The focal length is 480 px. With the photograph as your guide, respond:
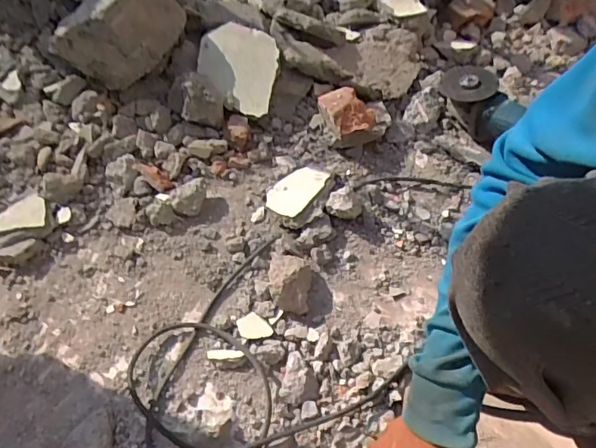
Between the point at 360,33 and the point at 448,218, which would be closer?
the point at 448,218

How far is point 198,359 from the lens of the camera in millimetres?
595

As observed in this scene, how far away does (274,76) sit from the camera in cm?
78.2

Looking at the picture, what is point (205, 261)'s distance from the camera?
670 mm

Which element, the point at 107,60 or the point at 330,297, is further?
the point at 107,60

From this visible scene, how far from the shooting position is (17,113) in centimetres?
80.1

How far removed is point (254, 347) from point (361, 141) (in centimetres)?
35.4

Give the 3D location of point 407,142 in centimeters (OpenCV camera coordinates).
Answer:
(17.4, -13.0, 77.2)

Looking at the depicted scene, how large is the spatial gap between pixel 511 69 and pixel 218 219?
57.9 centimetres

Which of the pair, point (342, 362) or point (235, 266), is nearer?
point (342, 362)

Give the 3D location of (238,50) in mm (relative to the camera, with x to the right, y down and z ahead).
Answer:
(-96, -281, 784)

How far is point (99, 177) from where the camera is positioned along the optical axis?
2.449 feet

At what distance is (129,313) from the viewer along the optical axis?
0.63 meters

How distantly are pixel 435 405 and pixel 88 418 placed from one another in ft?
1.26

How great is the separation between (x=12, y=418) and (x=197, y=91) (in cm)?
49.7

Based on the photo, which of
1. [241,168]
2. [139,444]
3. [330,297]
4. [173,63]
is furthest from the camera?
[173,63]

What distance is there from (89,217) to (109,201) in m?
0.04

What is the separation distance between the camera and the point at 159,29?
0.81m

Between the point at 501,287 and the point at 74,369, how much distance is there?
0.54 meters

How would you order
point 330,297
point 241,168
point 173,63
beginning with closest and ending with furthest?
point 330,297 < point 241,168 < point 173,63

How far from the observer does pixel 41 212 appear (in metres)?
0.68

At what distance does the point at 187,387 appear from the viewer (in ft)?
1.90

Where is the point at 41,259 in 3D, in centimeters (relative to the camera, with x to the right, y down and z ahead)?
(-35.8, 5.0, 67.7)
